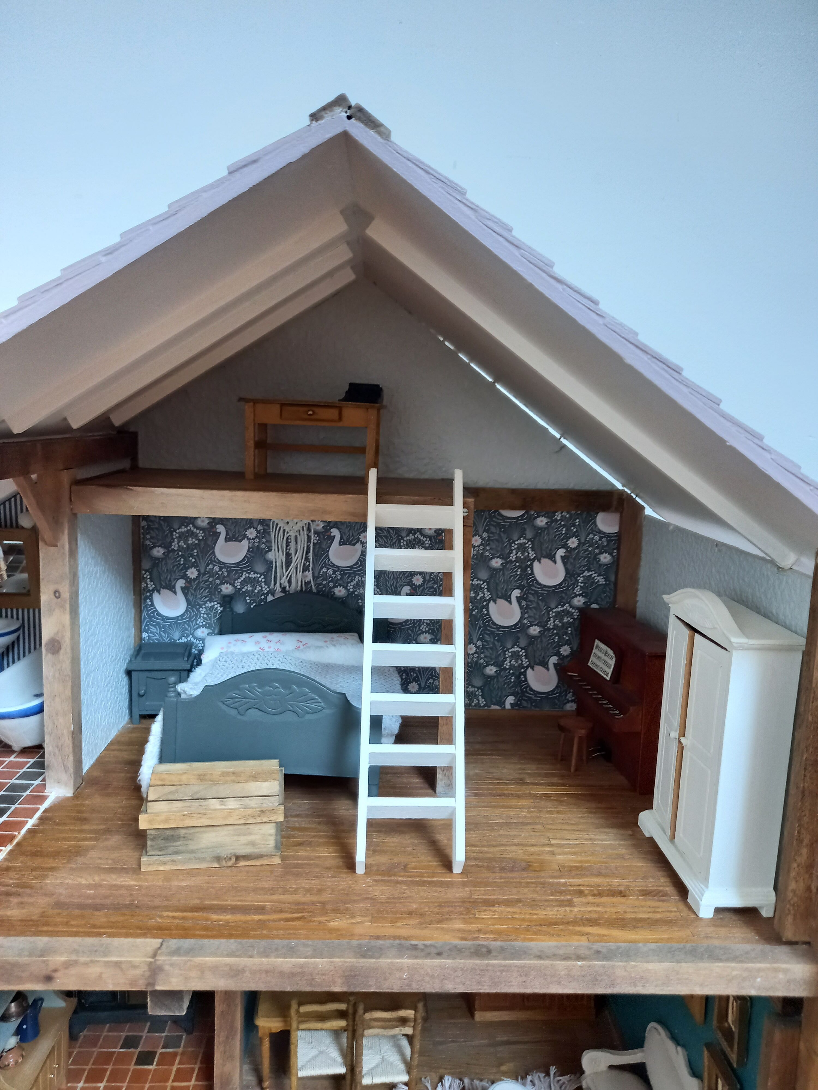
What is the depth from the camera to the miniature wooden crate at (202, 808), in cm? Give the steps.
Edge pixels: (139, 814), (283, 814)
Actual size parallel to the image plane ≈ 8.9 cm
Apparent size = 283 − 139 = 144 px
Focal length ≈ 790 px
Distance from the camera = focal length × actual size ÷ apparent size = 790 × 8.9 ÷ 144 = 48.8 cm
